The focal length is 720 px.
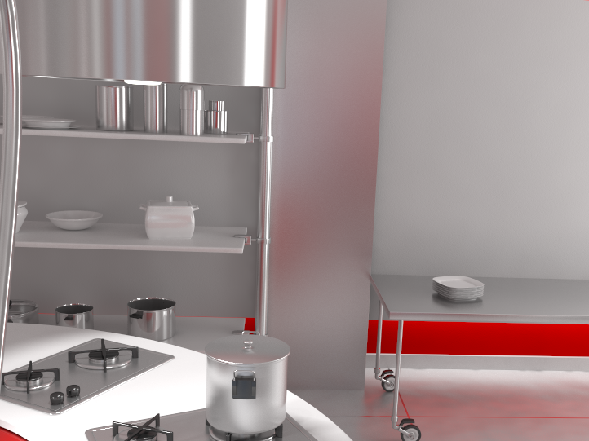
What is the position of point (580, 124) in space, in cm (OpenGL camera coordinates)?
(157, 53, -392)

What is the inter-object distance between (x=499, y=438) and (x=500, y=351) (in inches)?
39.6

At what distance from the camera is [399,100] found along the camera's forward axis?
3.88m

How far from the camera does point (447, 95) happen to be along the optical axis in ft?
12.7

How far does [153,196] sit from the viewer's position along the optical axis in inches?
155

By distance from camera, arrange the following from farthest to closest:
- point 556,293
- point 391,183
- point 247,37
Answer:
point 391,183 → point 556,293 → point 247,37

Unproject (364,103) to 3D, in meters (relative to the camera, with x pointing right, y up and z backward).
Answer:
(0.37, 0.61, -3.81)

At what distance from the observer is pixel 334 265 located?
3953 millimetres

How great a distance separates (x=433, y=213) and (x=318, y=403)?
1.22 meters

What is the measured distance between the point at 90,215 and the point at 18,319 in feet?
2.06

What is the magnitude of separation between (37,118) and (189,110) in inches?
29.3

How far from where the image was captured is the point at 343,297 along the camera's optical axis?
13.1 ft

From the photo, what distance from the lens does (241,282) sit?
4.03m

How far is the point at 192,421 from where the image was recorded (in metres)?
1.68

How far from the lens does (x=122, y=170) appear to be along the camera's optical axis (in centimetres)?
391

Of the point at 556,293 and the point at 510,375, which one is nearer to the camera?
the point at 556,293

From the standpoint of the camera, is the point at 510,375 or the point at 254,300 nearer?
the point at 254,300

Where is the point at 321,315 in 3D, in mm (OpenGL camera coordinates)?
(148, -526, -4002)

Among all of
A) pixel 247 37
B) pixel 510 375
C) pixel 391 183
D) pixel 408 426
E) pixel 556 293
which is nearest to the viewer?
pixel 247 37

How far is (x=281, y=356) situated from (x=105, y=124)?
217cm

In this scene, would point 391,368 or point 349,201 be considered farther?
point 391,368

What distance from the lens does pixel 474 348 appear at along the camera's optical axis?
4.45 metres

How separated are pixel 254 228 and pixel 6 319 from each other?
3.46m
